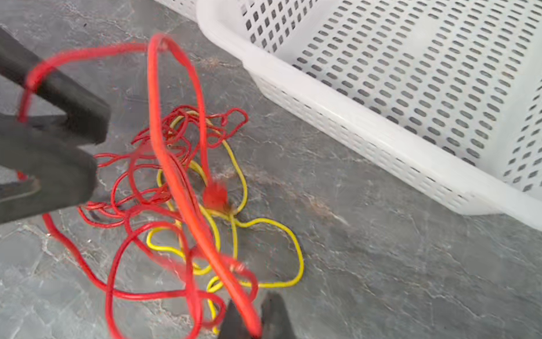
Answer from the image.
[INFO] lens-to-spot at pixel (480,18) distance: 369 mm
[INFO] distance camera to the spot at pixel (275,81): 230 mm
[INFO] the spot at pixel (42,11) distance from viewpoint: 403 mm
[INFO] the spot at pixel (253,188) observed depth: 317 mm
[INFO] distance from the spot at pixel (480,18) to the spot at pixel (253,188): 268 mm
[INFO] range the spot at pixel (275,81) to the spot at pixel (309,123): 98 mm
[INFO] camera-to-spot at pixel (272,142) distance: 332 mm
